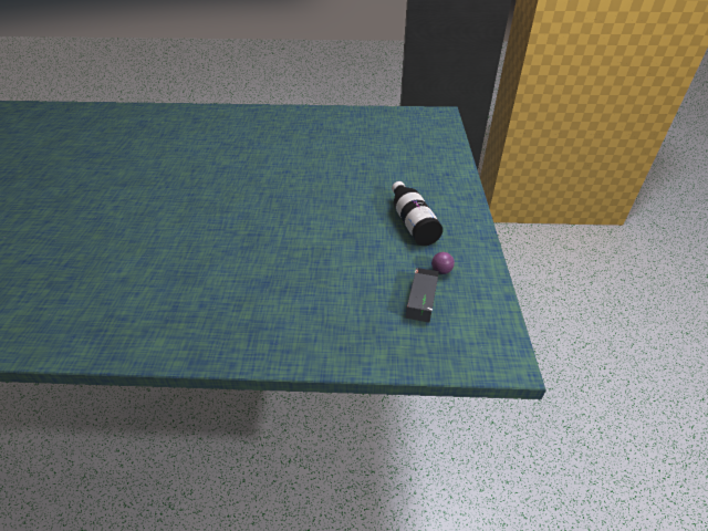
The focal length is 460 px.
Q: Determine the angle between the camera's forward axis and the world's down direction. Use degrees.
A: 48
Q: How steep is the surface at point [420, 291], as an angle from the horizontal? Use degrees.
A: 0
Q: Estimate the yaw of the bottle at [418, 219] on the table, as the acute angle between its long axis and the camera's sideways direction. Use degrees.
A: 74
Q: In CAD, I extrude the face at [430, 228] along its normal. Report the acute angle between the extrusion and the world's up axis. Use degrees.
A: 89
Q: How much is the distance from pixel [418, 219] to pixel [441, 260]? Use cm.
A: 11.1
